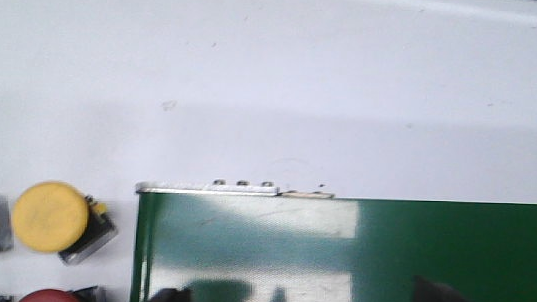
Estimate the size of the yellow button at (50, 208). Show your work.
Actual size ~ 3.6 cm
Edges: (50, 182), (50, 251)
Apparent size = 251 - 182 = 69 px
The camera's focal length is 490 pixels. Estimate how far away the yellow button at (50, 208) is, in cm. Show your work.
Depth = focal length * actual size / apparent size = 490 * 3.6 / 69 = 25.6 cm
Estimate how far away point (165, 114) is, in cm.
34.6
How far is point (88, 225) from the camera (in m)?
0.295
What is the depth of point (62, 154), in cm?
33.2
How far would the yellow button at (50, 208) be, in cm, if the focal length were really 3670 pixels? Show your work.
Depth = focal length * actual size / apparent size = 3670 * 3.6 / 69 = 191.5 cm
